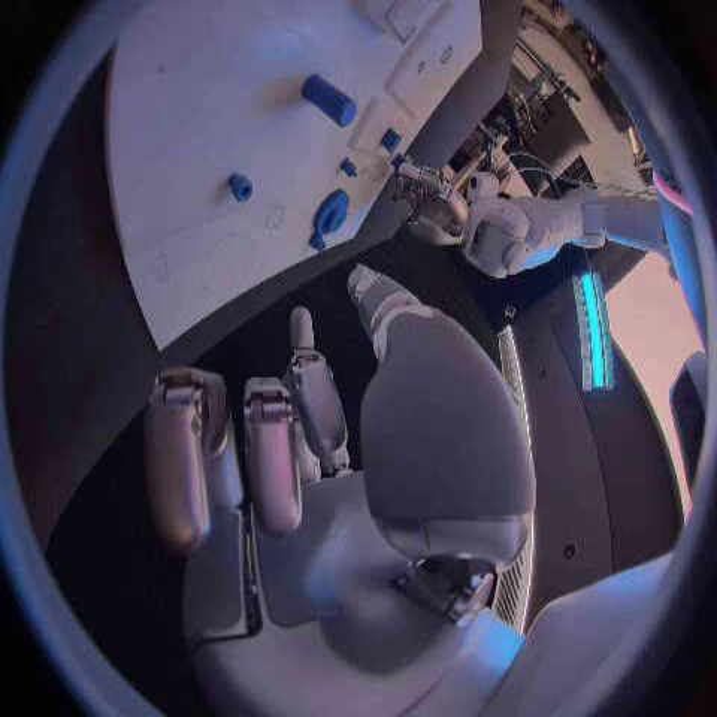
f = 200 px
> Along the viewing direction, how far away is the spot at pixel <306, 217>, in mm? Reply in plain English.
Measured from the camera, the spot at pixel <306, 217> is 225 mm away.
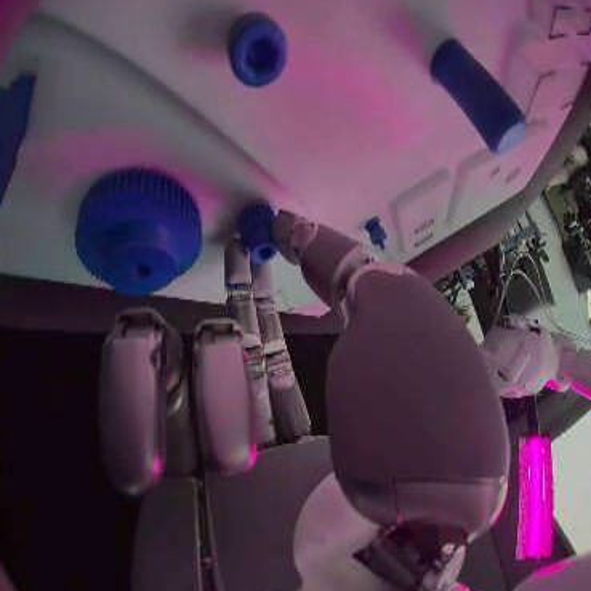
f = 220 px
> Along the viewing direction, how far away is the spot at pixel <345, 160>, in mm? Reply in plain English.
Measured from the camera, the spot at pixel <345, 160> is 104 mm away.
